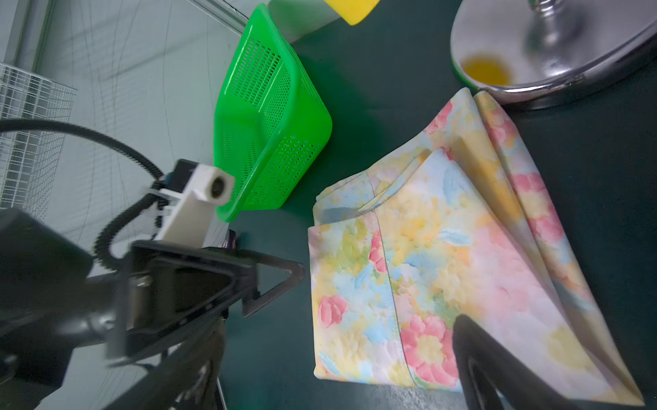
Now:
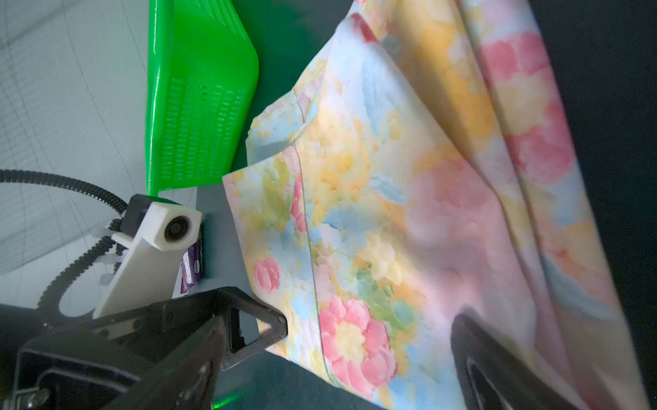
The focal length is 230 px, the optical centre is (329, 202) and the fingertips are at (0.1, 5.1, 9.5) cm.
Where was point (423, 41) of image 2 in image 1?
[479, 166]
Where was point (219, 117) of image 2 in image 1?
[295, 161]
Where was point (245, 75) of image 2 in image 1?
[322, 136]
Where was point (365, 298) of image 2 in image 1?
[441, 314]
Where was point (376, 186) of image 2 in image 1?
[445, 236]
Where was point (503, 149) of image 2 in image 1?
[526, 225]
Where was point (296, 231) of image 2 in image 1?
[375, 271]
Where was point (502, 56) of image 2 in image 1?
[522, 181]
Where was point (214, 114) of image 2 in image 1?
[292, 159]
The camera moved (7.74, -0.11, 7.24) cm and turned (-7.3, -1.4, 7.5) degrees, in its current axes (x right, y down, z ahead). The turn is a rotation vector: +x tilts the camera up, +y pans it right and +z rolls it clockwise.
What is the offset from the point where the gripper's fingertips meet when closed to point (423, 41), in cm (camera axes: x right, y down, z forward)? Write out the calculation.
In image 1: (479, 166)
Lens distortion: small, but non-square pixels can throw off triangulation
Depth ~ 9.8 cm
Right of the camera ~ 4.0 cm
Down from the camera ~ -6.4 cm
Offset = (right, down, depth) - fingertips = (4.0, -6.4, 9.8) - (0.1, 5.1, 9.5) = (3.9, -11.5, 0.3) cm
Between the fingers? no
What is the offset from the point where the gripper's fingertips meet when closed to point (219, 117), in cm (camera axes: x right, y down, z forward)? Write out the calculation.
In image 1: (295, 161)
Lens distortion: small
Corrected for the turn = (295, 161) rotated by (7.3, 1.4, -7.5) degrees = (293, 135)
Parallax in x = 293 - 219 = 74 px
Pixels from centre = 293 - 329 = -36 px
Depth = (focal length * move right - pixels from centre * move ahead) / parallax = (230 * 7.74 - (-36) * 7.24) / 74 = (1780.2 - (-260.64)) / 74 = 2040.84 / 74 = 27.6 cm
Right of the camera ~ -13.2 cm
Down from the camera ~ -9.6 cm
Offset = (right, down, depth) - fingertips = (-13.2, -9.6, 27.6) - (0.1, 5.1, 9.5) = (-13.3, -14.7, 18.1) cm
Between the fingers? no
